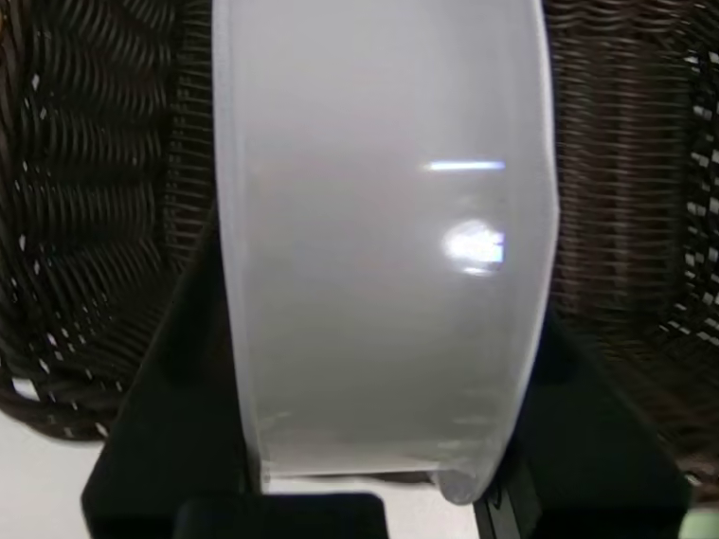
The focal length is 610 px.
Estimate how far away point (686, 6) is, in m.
0.25
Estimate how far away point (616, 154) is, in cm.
26.9
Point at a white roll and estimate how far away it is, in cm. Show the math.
Position in the image: (384, 188)
Edges: (217, 191), (557, 189)
Apparent size = √((557 − 217)² + (191 − 189)²) = 340 px
Real size ≈ 3.9 cm
Depth = focal length × real size ÷ apparent size = 610 × 3.9 ÷ 340 = 7.0 cm
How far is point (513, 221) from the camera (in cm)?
7.1
